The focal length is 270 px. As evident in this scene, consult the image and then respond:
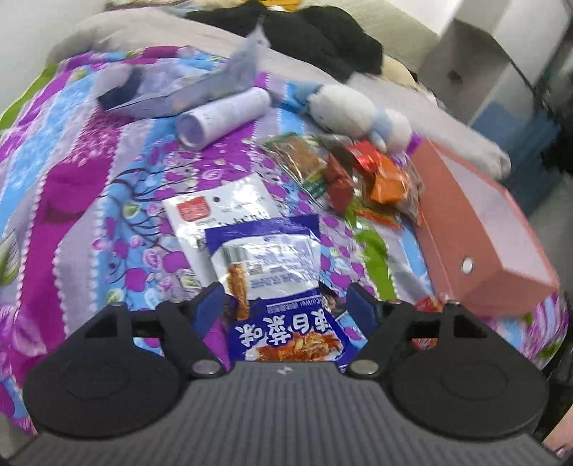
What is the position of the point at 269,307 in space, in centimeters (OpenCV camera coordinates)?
(-1.4, 6.9, 22.0)

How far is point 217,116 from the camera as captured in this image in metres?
0.35

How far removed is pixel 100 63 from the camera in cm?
38.5

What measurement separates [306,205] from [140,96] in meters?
0.29

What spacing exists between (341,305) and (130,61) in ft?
1.84

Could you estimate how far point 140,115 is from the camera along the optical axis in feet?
1.07

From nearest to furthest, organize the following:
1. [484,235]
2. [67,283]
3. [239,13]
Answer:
[67,283] < [484,235] < [239,13]

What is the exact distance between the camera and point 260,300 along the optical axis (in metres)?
0.22

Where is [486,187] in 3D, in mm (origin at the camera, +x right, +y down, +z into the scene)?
(497, -93, 525)

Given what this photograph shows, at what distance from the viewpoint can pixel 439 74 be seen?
1.76 meters

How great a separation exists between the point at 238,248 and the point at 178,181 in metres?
0.13

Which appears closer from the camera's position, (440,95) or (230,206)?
(230,206)

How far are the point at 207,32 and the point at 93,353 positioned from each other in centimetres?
73.8

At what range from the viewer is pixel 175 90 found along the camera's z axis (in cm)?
31.8

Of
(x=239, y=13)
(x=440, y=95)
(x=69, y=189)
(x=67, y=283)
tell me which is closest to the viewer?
(x=67, y=283)

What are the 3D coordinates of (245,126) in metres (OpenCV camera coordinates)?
(-0.072, -0.175, 0.449)

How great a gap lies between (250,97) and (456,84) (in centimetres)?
230.4

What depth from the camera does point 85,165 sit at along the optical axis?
0.23m

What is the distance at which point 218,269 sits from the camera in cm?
22.6

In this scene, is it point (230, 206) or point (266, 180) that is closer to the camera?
point (230, 206)

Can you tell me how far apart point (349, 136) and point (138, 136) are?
0.38 meters

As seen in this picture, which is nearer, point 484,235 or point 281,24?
point 484,235

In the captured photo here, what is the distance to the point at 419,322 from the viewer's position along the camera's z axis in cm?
8.3
